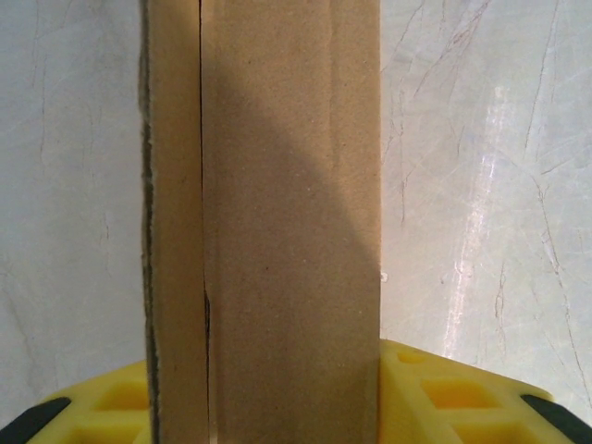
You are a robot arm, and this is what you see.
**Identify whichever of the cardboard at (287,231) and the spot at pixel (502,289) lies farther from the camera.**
the spot at pixel (502,289)

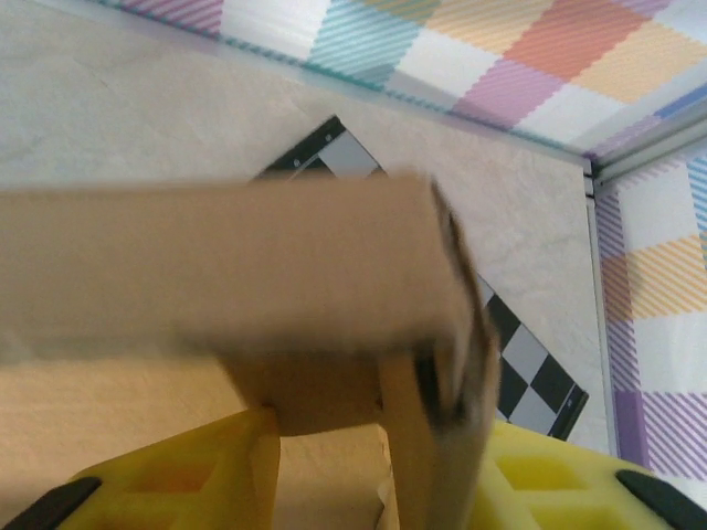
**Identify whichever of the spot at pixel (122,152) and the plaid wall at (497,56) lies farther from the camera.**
the plaid wall at (497,56)

